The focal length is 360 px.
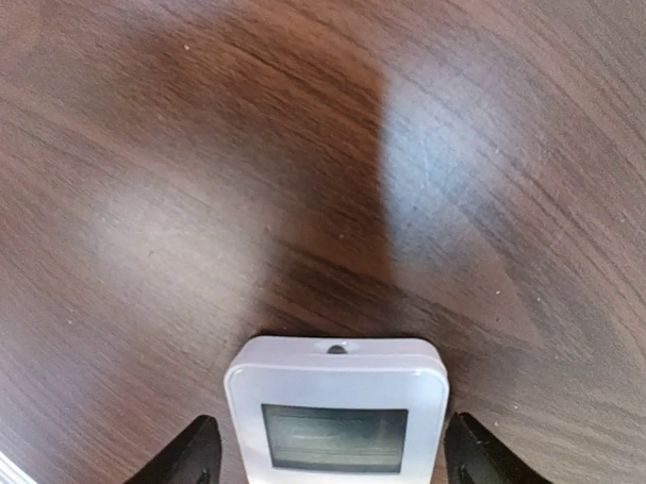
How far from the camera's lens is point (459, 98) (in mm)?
75

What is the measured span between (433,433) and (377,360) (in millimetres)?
25

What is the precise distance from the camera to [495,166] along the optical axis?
78mm

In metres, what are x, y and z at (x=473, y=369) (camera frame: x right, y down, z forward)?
(0.043, 0.037, 0.093)

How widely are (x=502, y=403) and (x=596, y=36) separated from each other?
0.360 feet

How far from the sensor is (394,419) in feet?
0.25

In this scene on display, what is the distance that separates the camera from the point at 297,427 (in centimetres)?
8.1

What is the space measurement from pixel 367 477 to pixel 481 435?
35 mm

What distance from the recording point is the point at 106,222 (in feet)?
0.31

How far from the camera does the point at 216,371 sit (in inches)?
4.04

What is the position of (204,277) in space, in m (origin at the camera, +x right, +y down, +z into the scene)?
(-0.032, 0.009, 0.094)

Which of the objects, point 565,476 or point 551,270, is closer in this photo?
point 551,270

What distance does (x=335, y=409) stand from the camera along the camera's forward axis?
0.08 m

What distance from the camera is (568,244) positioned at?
80mm

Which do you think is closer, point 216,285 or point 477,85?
point 477,85

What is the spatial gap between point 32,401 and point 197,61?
0.577 feet

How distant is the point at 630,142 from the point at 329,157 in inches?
3.26

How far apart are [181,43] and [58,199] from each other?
63 millimetres

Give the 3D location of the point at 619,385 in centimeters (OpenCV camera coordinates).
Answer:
(10.4, 5.0, 9.0)

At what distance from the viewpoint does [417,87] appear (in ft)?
0.25
